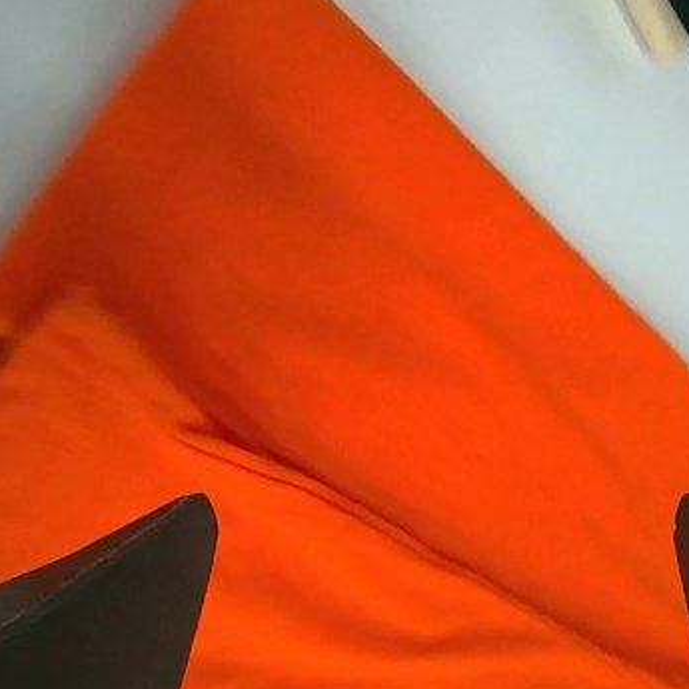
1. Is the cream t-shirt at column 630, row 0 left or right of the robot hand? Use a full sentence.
Measured against the claw, the cream t-shirt at column 630, row 0 lies right.
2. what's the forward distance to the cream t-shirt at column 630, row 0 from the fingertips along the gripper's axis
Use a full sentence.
In the gripper's forward direction, the gap from the tips to the cream t-shirt at column 630, row 0 measures 182 millimetres.
